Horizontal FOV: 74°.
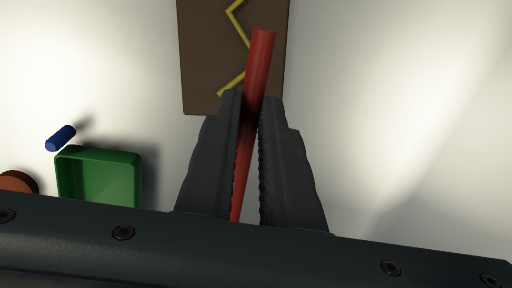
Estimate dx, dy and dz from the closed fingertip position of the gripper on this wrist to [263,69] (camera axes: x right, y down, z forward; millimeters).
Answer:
(8, -22, -15)

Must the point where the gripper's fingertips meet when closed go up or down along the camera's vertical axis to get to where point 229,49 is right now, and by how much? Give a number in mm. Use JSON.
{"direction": "up", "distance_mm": 76}

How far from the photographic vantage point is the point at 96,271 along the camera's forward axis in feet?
0.200

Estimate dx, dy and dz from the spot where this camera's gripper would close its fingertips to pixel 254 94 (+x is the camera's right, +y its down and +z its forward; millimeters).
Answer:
(3, -9, -10)

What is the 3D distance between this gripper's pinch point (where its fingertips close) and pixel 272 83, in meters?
0.160

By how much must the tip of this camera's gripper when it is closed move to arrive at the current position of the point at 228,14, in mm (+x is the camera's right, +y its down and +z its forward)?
(-23, -103, 115)

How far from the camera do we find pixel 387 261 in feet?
0.252

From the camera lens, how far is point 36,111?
38.2 cm

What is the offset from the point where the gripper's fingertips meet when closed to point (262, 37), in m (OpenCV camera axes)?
(0.007, -0.038, -0.023)

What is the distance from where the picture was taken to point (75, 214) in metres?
0.072

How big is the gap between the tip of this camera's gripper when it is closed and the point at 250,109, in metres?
0.006

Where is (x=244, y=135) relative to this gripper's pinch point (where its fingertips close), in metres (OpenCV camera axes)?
(-0.003, 0.015, 0.001)

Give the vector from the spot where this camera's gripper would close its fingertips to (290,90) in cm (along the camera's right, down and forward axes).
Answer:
(4.2, -3.9, 16.5)

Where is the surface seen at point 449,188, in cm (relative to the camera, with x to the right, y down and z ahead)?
(24.8, 5.7, 43.2)

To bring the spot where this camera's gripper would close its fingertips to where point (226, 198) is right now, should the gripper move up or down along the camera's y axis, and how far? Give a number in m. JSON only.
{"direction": "down", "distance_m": 0.037}

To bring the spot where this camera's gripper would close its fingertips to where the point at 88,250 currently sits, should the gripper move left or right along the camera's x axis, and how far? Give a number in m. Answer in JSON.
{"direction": "left", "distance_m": 0.028}

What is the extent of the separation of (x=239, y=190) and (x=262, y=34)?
10.1cm

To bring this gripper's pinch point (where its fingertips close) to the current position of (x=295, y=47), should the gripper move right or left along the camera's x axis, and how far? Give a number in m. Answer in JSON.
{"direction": "right", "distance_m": 0.045}
